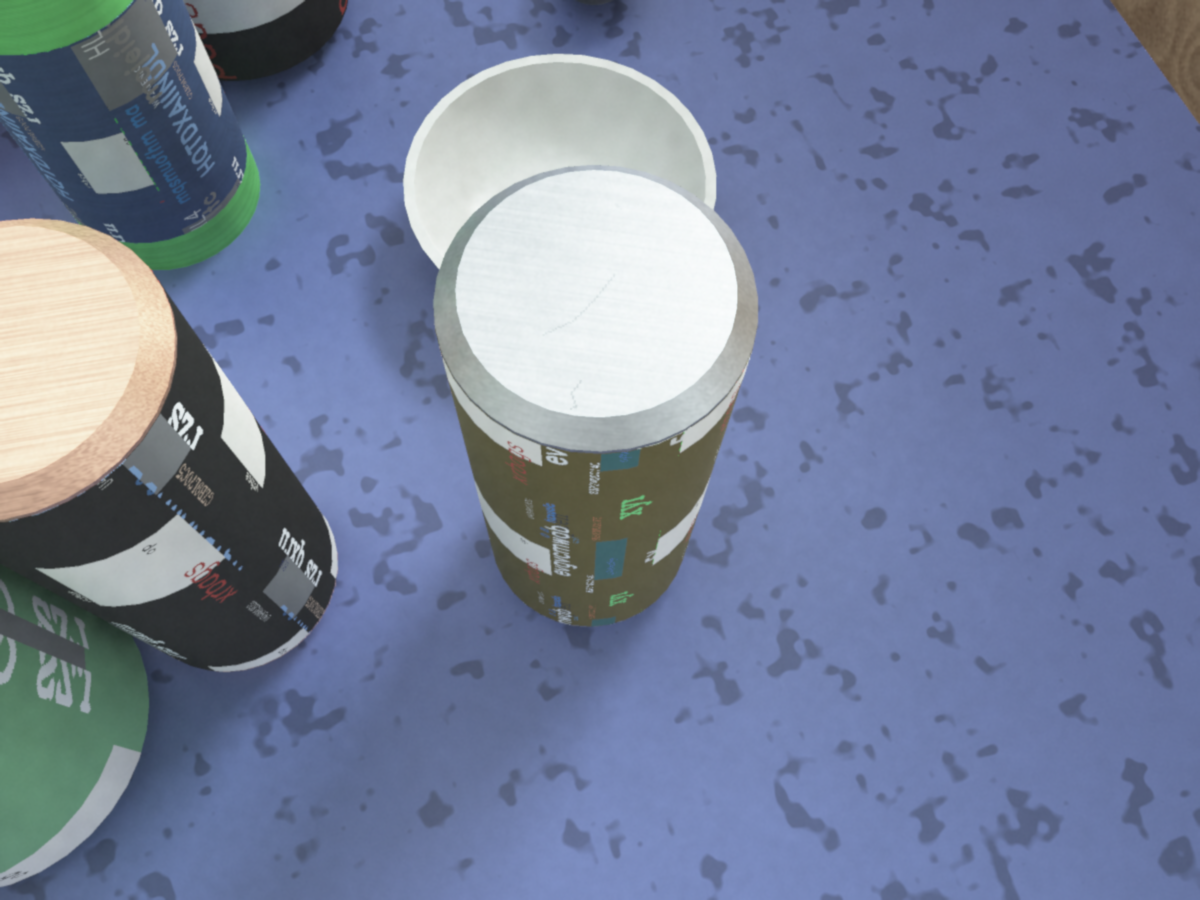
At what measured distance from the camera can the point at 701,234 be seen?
0.18 meters

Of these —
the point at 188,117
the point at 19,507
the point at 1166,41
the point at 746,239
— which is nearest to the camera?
the point at 19,507

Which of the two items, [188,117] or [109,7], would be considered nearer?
[109,7]

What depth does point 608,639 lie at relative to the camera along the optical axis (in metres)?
0.29

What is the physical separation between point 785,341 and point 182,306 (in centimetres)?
17.9

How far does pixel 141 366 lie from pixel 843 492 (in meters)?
0.20

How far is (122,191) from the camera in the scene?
0.29 meters

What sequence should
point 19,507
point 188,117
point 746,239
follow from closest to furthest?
point 19,507 < point 188,117 < point 746,239

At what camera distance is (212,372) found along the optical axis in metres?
0.19

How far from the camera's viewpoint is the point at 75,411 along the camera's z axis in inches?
6.44

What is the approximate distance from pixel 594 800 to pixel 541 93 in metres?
0.21

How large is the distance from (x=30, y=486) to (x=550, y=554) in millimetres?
100

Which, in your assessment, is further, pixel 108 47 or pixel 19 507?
pixel 108 47

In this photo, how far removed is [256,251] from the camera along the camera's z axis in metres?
0.33

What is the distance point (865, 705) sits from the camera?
0.28 meters

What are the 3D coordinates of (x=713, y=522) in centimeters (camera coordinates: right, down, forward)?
(3.1, 2.0, 30.0)

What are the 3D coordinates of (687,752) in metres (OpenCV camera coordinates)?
(0.022, 0.077, 0.277)

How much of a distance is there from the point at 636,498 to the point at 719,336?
0.118ft

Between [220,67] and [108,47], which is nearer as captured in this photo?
[108,47]

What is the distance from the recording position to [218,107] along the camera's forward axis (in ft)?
0.97

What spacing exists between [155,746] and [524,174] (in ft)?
0.64

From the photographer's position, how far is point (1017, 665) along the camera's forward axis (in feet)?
0.94

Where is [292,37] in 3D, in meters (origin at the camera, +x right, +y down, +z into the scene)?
(-0.096, -0.128, 0.337)
